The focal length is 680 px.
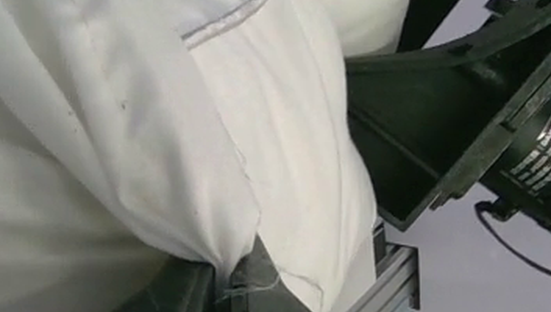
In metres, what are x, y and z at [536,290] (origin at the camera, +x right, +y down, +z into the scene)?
(0.287, 0.149, 0.752)

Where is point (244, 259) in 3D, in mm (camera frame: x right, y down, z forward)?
(-6, 18, 119)

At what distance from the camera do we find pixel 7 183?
0.14 m

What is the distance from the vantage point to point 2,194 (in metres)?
0.14

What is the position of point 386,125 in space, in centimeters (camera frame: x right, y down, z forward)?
(4.1, -1.1, 25.2)

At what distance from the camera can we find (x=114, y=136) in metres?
0.13

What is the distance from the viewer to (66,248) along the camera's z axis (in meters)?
0.14

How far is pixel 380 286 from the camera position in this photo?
0.80m

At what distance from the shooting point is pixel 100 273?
0.14m

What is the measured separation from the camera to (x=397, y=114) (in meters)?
0.25

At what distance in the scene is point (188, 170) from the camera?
0.13 m

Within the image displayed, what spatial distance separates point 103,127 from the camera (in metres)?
0.13
